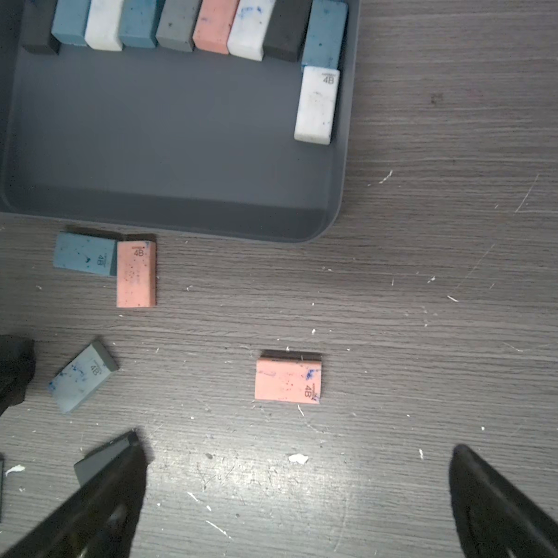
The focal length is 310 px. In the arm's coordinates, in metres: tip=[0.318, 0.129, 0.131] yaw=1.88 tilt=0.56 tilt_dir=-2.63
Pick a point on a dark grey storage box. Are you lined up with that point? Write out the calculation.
Dark grey storage box: at (161, 145)
Spot straight below the gripper: (328, 376)
Error right in the image ≈ -0.124 m
Error up in the image ≈ 0.154 m
Image right, in the arm's axes = (cos(yaw), sin(yaw)) = (cos(1.88), sin(1.88)) = (-0.304, 0.953)
Image up, in the arm's axes = (-sin(yaw), cos(yaw)) = (-0.953, -0.304)
Move = error right × image right + error up × image up = -0.124 × (-0.304, 0.953) + 0.154 × (-0.953, -0.304) = (-0.109, -0.165) m
Goal = tip + move = (0.318, 0.129) + (-0.109, -0.165) = (0.209, -0.036) m
Distance to move = √((-0.109)² + (-0.165)²) = 0.198 m
Lined up (within 0.02 m)? 0.198 ≥ 0.02, so no
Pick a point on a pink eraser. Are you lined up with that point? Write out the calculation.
Pink eraser: at (287, 380)
Spot straight below the gripper: (328, 376)
Error right in the image ≈ -0.027 m
Error up in the image ≈ -0.001 m
Image right, in the arm's axes = (cos(yaw), sin(yaw)) = (cos(1.88), sin(1.88)) = (-0.304, 0.953)
Image up, in the arm's axes = (-sin(yaw), cos(yaw)) = (-0.953, -0.304)
Move = error right × image right + error up × image up = -0.027 × (-0.304, 0.953) + (-0.001) × (-0.953, -0.304) = (0.009, -0.025) m
Goal = tip + move = (0.318, 0.129) + (0.009, -0.025) = (0.327, 0.104) m
Distance to move = √(0.009² + (-0.025)²) = 0.027 m
Lined up (within 0.02 m)? 0.027 ≥ 0.02, so no
